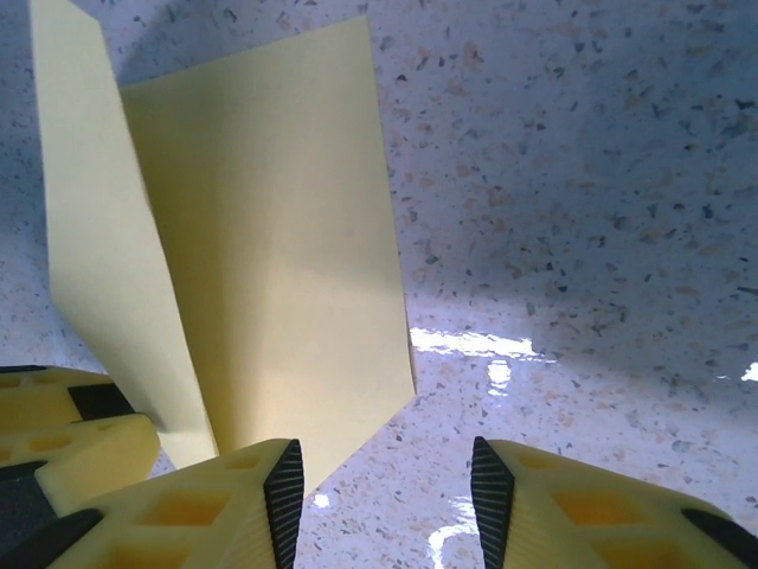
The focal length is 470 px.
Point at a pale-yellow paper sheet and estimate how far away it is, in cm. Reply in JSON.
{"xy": [232, 291], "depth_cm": 15.4}
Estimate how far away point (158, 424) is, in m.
0.157
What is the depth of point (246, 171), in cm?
13.4
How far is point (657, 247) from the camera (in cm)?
9.1
